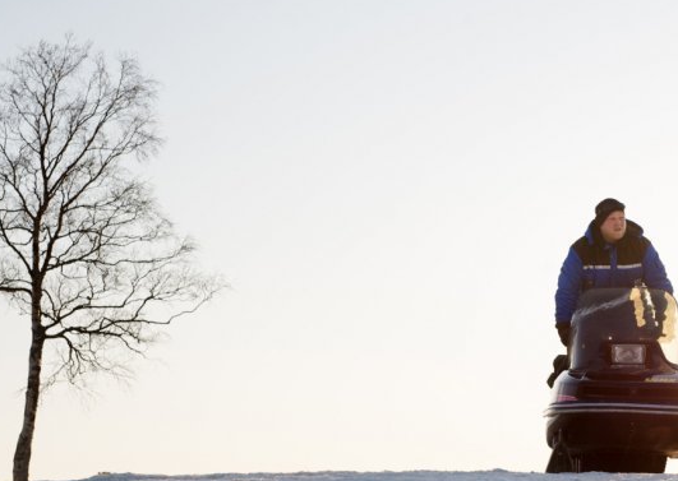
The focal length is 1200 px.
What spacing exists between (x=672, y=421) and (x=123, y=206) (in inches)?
646

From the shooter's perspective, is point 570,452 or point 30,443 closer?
point 570,452

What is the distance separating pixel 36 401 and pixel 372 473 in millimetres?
15581

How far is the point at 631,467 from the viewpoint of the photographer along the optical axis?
11.7 meters

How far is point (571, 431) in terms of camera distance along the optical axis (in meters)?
11.3

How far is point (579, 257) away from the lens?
12.3 meters

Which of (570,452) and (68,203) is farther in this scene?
(68,203)

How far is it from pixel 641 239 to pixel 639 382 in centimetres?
176

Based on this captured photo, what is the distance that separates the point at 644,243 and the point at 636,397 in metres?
1.87

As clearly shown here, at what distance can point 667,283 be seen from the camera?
40.4 feet

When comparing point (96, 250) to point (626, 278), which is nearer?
point (626, 278)

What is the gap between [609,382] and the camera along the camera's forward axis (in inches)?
442

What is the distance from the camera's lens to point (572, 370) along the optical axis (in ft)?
38.1

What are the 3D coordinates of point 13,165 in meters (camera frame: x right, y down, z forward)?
(-6.88, -1.59, 25.59)

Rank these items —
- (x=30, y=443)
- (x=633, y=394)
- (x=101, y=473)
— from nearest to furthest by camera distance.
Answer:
(x=633, y=394)
(x=101, y=473)
(x=30, y=443)

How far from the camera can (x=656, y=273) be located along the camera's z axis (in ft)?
40.3

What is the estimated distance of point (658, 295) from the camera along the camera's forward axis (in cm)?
1193

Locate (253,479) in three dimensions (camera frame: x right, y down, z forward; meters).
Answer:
(-0.77, 2.17, 10.91)

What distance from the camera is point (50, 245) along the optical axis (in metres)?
24.9

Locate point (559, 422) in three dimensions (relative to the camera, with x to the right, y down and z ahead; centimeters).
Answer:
(211, 174, 1140)

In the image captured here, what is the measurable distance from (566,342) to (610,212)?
1.39 m

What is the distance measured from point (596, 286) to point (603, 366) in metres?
1.12

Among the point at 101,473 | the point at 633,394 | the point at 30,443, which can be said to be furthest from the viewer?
the point at 30,443
